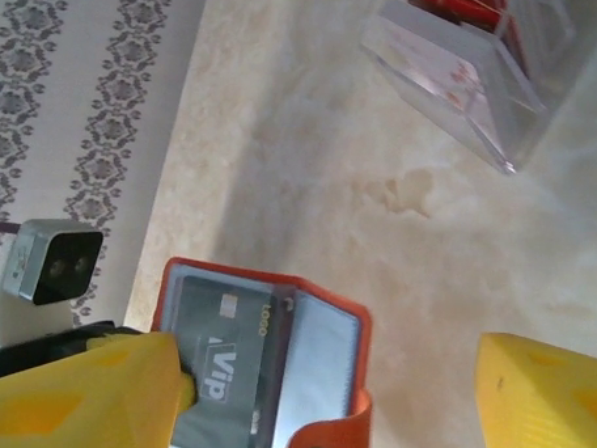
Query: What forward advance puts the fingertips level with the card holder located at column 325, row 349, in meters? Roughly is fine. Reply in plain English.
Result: Moving straight along its axis, the tool tip reaches the level of the card holder located at column 325, row 349 after 0.09 m.
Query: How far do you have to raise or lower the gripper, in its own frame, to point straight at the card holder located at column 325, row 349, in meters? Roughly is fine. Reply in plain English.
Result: The up/down offset of the card holder located at column 325, row 349 from the tool axis, in the tool frame, is 0.09 m down.
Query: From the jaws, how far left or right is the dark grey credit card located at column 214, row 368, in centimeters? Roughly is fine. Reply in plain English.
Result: To line the gripper up with the dark grey credit card located at column 214, row 368, it needs to move 6 cm to the left.
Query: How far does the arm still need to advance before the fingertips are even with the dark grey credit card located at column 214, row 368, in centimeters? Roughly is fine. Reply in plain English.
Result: Projected onto the approach axis, the distance from the fingertips to the dark grey credit card located at column 214, row 368 comes to 12 cm.
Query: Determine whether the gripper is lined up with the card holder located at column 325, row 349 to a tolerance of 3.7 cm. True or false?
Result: False
